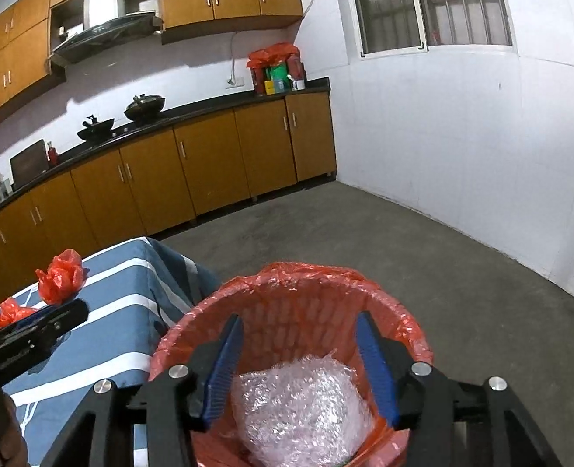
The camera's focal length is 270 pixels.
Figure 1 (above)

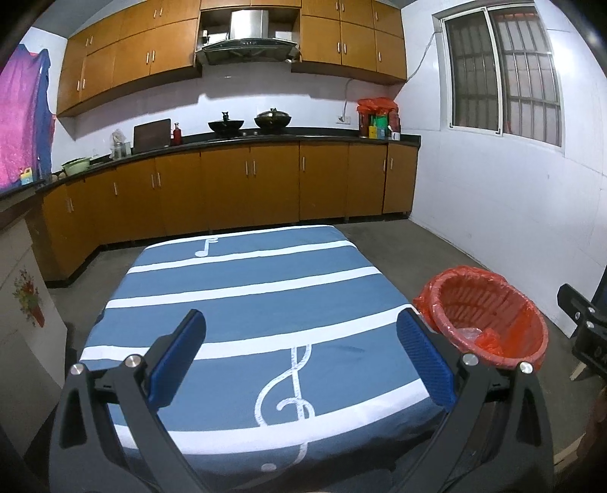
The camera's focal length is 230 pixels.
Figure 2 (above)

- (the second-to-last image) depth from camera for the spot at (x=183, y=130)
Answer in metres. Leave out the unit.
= 1.56
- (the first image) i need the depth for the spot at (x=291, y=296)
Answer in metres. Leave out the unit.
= 0.35
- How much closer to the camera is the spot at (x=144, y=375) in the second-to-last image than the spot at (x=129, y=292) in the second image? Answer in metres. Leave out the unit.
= 0.12
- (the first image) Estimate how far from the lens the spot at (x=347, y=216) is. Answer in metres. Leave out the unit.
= 1.59
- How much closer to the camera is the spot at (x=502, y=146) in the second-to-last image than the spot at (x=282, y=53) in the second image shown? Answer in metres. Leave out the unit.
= 0.67
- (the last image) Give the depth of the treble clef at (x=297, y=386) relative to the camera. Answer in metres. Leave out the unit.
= 0.22
